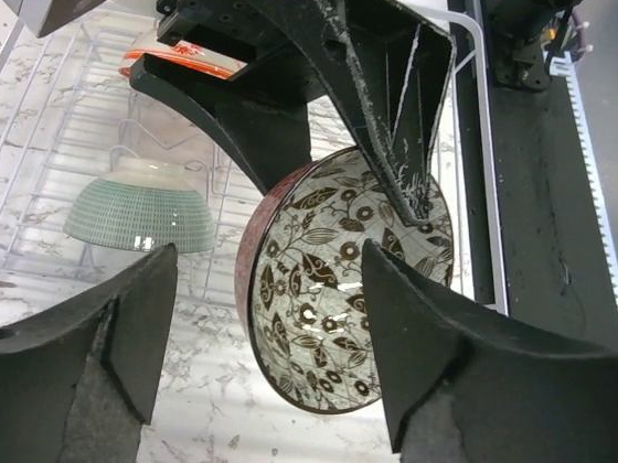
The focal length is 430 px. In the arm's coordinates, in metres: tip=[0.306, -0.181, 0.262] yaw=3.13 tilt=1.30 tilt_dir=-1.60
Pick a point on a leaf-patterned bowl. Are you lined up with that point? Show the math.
Leaf-patterned bowl: at (302, 313)
Spot straight below the gripper: (262, 290)
Gap right in the image: about 0.022 m
Gap up in the image: about -0.007 m
Image right, in the arm's axes = (cos(yaw), sin(yaw)) = (cos(3.13), sin(3.13)) = (-1.000, 0.012)
Image up, in the arm's axes = (-sin(yaw), cos(yaw)) = (-0.012, -1.000)
Move = gap right * image right + gap up * image up = 0.022 * (-1.000, 0.012) + (-0.007) * (-0.012, -1.000) = (-0.022, 0.007) m
Target = tip + move = (0.306, -0.181) + (-0.022, 0.007) = (0.284, -0.174) m
Length of the move = sqrt((-0.022)^2 + 0.007^2) = 0.023 m
Lined up (within 0.02 m)? 0.023 >= 0.02, so no
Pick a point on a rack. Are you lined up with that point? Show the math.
Rack: at (54, 115)
Spot straight below the gripper: (262, 290)
Gap right in the image: about -0.210 m
Gap up in the image: about 0.218 m
Image right, in the arm's axes = (cos(yaw), sin(yaw)) = (cos(3.13), sin(3.13)) = (-1.000, 0.012)
Image up, in the arm's axes = (-sin(yaw), cos(yaw)) = (-0.012, -1.000)
Move = gap right * image right + gap up * image up = -0.210 * (-1.000, 0.012) + 0.218 * (-0.012, -1.000) = (0.207, -0.221) m
Target = tip + move = (0.306, -0.181) + (0.207, -0.221) = (0.513, -0.402) m
Length of the move = sqrt(0.207^2 + (-0.221)^2) = 0.303 m
Lined up (within 0.02 m)? 0.303 >= 0.02, so no
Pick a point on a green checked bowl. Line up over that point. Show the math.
Green checked bowl: at (140, 206)
Spot straight below the gripper: (262, 290)
Gap right in the image: about -0.079 m
Gap up in the image: about 0.069 m
Image right, in the arm's axes = (cos(yaw), sin(yaw)) = (cos(3.13), sin(3.13)) = (-1.000, 0.012)
Image up, in the arm's axes = (-sin(yaw), cos(yaw)) = (-0.012, -1.000)
Move = gap right * image right + gap up * image up = -0.079 * (-1.000, 0.012) + 0.069 * (-0.012, -1.000) = (0.078, -0.070) m
Target = tip + move = (0.306, -0.181) + (0.078, -0.070) = (0.384, -0.251) m
Length of the move = sqrt(0.078^2 + (-0.070)^2) = 0.105 m
Lined up to begin with (within 0.02 m)? 0.105 >= 0.02, so no
